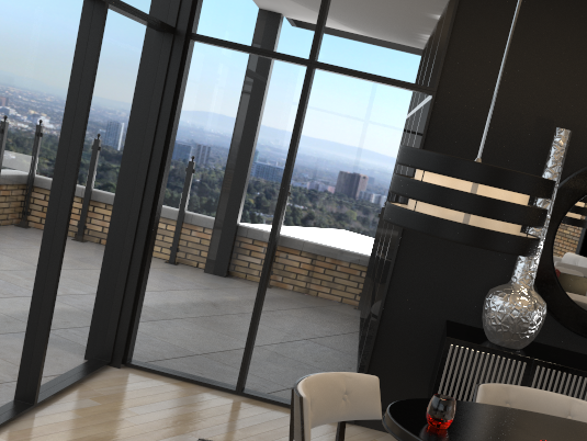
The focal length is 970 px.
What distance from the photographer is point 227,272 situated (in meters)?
5.92

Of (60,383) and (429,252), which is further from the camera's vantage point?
(429,252)

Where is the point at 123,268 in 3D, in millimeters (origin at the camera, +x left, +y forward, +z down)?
(1024, 5865, 291)

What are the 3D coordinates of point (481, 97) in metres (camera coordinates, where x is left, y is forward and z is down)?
(-1.08, 5.65, -0.70)

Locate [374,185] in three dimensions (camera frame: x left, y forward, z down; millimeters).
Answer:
(-479, 5762, -199)

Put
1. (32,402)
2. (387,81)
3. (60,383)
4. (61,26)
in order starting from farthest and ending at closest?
(387,81)
(60,383)
(32,402)
(61,26)

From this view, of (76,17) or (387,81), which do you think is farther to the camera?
(387,81)

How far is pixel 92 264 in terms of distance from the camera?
5393mm

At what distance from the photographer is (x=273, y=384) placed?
592cm

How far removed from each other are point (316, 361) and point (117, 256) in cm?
135

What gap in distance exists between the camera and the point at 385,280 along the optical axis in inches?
228

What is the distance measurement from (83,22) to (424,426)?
251 centimetres

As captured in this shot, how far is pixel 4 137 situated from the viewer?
13.3 ft

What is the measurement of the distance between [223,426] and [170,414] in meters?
0.30

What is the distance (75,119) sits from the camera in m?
4.71

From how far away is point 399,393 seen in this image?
581 cm

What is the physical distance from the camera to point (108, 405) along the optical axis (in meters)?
5.17

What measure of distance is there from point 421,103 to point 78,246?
2117 mm

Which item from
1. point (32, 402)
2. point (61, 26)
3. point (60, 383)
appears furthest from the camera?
point (60, 383)

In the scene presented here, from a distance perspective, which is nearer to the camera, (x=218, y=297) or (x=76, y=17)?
(x=76, y=17)

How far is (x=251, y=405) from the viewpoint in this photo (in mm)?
5767

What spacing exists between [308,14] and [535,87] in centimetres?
137

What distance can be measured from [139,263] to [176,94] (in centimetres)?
102
